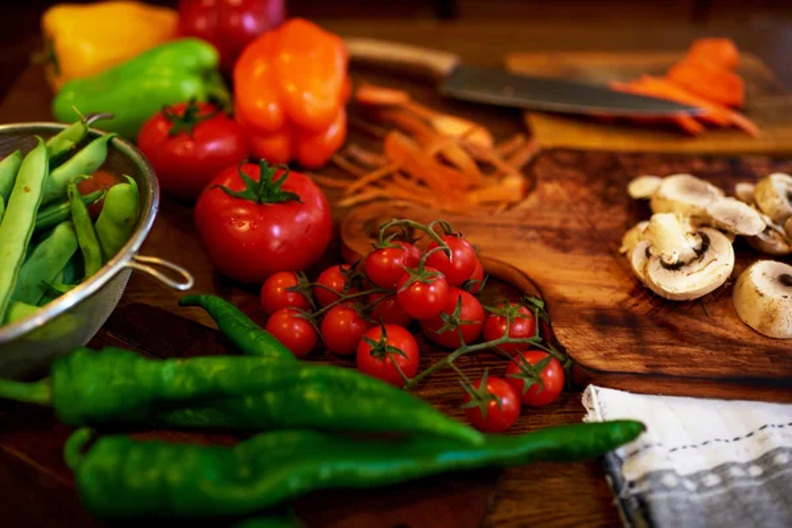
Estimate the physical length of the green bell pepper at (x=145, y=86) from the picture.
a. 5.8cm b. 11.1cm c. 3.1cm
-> b
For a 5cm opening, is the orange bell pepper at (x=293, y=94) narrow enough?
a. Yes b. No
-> b
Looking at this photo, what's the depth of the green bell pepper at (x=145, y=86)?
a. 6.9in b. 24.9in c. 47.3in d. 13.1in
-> b
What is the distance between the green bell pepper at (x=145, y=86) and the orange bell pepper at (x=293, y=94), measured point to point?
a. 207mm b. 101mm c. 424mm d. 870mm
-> b
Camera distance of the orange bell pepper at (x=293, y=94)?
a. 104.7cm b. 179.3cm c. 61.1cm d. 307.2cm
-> c
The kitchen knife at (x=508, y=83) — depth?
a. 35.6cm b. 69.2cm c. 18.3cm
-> b
